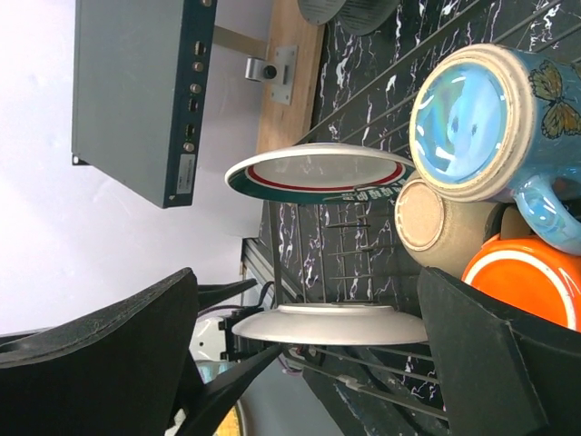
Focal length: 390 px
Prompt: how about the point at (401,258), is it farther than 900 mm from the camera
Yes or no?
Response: No

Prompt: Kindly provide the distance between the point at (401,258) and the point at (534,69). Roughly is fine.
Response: 30 cm

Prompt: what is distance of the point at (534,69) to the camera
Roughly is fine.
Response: I'd say 18 cm.

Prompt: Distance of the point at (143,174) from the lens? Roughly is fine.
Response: The depth is 51 cm.

